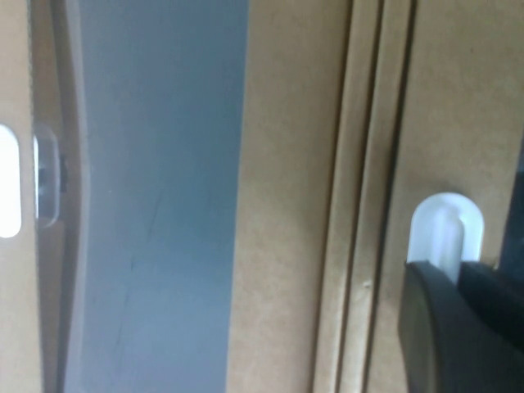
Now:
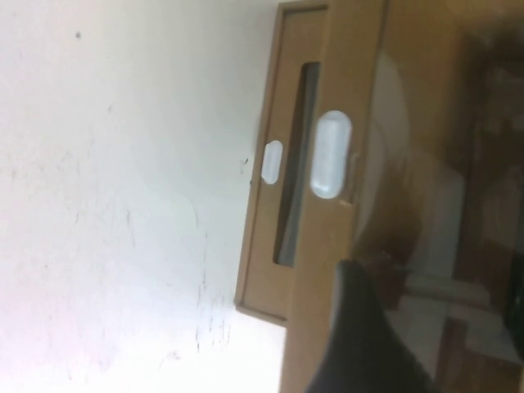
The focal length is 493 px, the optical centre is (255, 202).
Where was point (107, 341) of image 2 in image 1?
out of view
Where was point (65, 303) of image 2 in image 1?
out of view
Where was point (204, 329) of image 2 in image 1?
out of view
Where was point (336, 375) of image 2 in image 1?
on the gripper
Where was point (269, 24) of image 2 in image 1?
out of view
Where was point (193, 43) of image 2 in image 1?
out of view
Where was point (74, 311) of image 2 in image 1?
out of view
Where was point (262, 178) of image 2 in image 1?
out of view
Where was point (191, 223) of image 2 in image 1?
out of view
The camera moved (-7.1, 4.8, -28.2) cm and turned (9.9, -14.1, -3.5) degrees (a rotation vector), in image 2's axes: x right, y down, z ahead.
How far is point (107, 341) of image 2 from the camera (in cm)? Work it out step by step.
Match in image 1: out of view, so can't triangulate
Depth: about 35.2 cm
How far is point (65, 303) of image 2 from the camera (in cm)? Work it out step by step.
Match in image 1: out of view, so can't triangulate
Depth: about 32.0 cm
